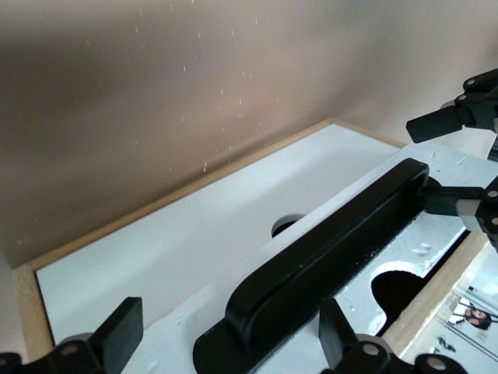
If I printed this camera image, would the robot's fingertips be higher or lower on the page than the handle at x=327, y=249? The robot's fingertips are lower in the camera image.
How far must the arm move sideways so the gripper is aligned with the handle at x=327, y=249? 57 millimeters right, roughly.
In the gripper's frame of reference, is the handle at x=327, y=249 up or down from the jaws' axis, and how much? Move the gripper 23 millimeters up.
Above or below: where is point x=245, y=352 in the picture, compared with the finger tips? Point x=245, y=352 appears below the finger tips in the picture.
